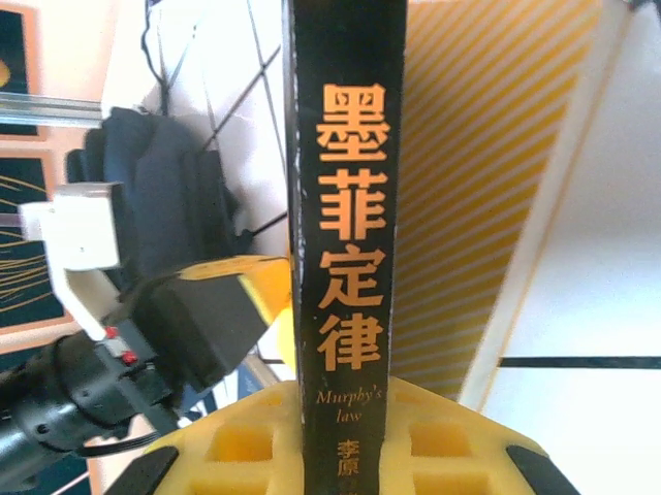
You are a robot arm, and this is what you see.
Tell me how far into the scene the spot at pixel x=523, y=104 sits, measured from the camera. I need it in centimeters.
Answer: 12.5 cm.
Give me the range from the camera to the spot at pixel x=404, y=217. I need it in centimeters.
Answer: 16.9 cm.
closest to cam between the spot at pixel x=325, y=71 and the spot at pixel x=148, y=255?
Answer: The spot at pixel x=325, y=71.
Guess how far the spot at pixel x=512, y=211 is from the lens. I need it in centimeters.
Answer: 13.2 cm.
